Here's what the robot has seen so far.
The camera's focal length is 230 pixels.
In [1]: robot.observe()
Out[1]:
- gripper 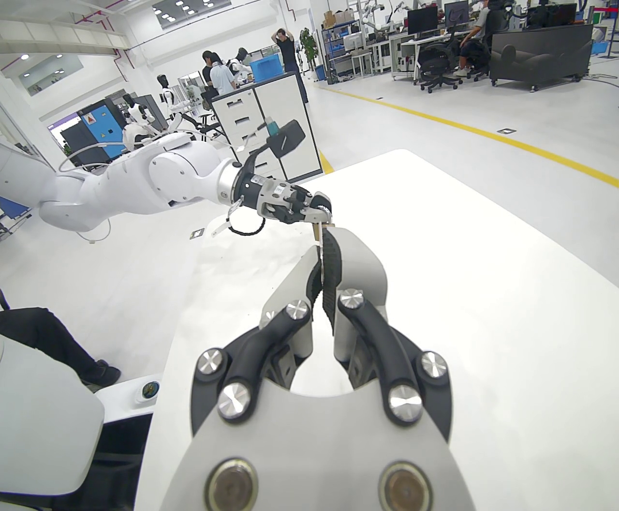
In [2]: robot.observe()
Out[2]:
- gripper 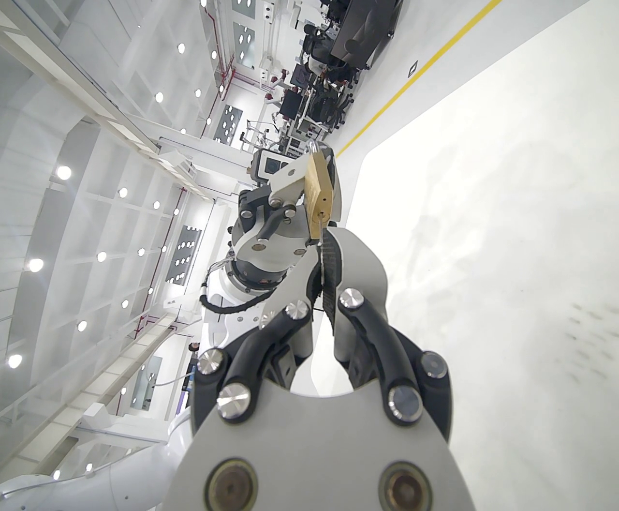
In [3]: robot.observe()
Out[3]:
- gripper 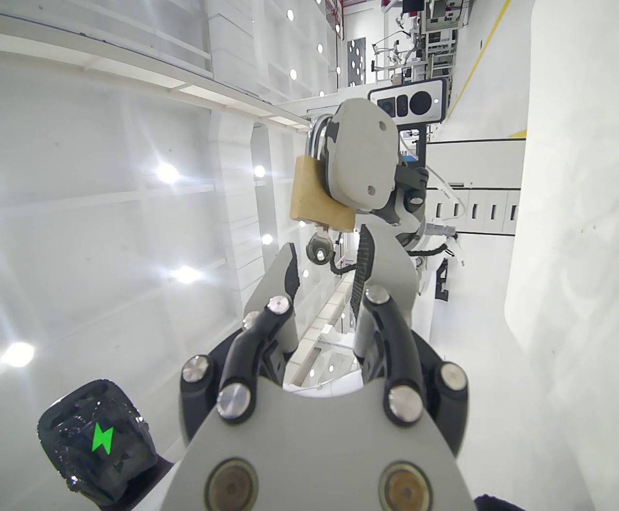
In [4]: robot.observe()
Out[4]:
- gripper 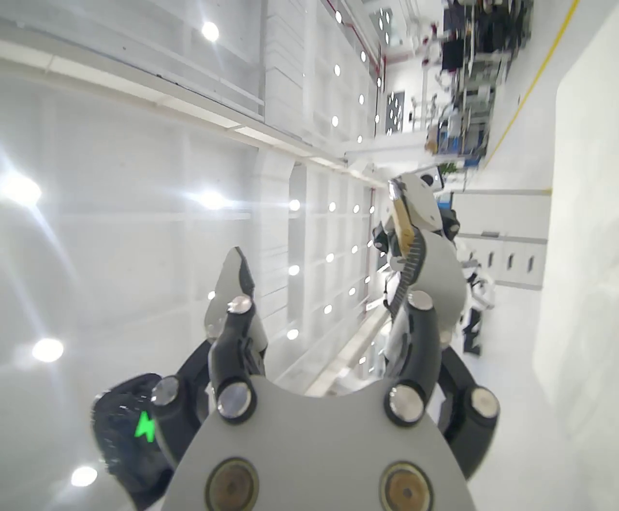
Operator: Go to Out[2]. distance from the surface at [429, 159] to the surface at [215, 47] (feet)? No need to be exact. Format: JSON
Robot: {"answer_ft": 26}
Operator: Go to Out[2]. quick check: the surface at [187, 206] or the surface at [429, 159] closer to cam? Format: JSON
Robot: {"answer": "surface at [429, 159]"}
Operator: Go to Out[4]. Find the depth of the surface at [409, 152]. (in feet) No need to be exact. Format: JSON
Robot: {"answer_ft": 17}
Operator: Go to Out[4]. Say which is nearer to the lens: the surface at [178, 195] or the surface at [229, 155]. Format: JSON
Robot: {"answer": "surface at [178, 195]"}
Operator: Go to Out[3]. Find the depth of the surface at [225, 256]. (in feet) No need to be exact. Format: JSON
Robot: {"answer_ft": 16}
